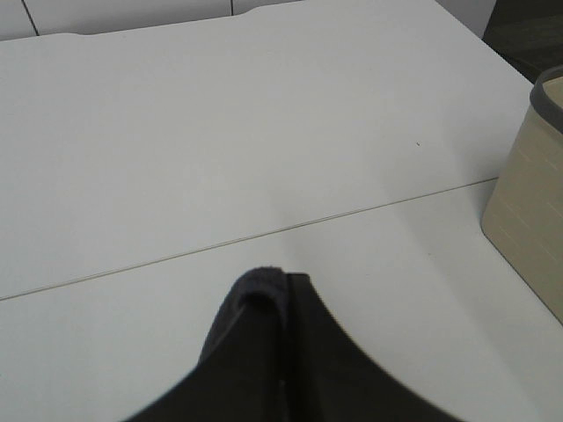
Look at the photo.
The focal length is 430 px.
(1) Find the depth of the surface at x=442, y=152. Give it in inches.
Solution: I'd say 25.7 in.
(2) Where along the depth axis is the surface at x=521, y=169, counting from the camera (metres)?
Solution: About 0.463 m.
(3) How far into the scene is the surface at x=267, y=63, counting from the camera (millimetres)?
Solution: It's roughly 814 mm from the lens.
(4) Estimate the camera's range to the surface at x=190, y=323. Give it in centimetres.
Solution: Estimated at 47.9 cm.
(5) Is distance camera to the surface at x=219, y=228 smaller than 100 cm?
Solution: yes
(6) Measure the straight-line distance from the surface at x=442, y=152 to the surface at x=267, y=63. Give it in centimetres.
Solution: approx 35.9 cm
